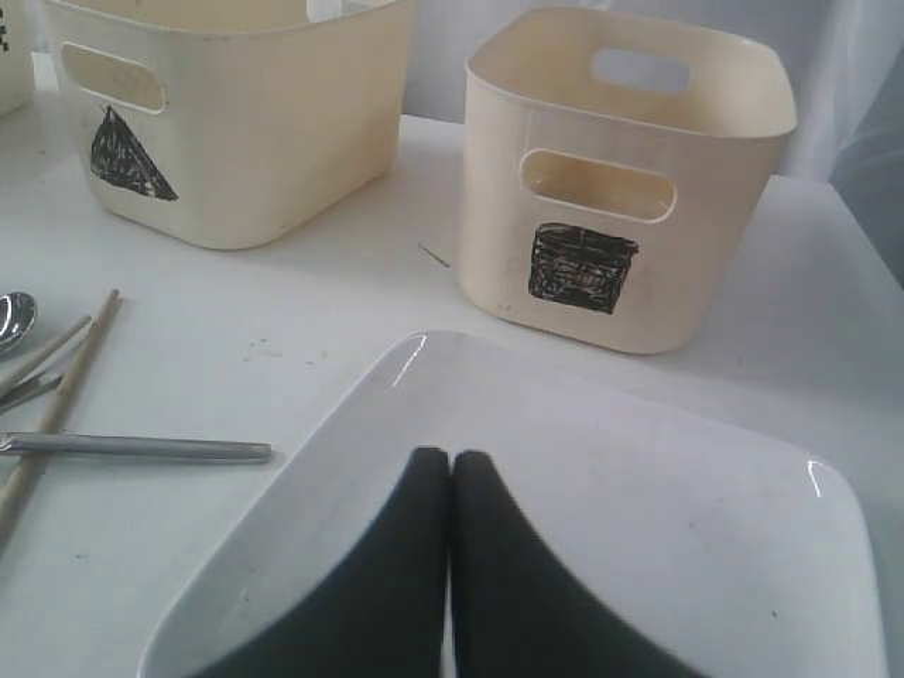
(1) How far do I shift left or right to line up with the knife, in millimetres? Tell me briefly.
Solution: It comes to 139 millimeters left.
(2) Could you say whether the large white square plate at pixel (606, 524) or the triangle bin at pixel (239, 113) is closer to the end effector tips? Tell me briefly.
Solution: The large white square plate, it's closer.
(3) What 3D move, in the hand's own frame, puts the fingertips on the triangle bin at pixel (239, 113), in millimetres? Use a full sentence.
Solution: The gripper should go 121 millimeters left, 36 millimeters up and 330 millimeters forward.
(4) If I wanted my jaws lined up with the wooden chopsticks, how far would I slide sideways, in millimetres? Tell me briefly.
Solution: About 189 millimeters left, I think.
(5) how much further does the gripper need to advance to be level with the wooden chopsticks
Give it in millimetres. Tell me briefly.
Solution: Approximately 204 millimeters.
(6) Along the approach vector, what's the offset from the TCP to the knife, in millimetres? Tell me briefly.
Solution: Still 180 millimeters.
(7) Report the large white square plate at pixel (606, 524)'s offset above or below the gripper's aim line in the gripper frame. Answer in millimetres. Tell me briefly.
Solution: It's 130 millimeters down in the gripper's frame.
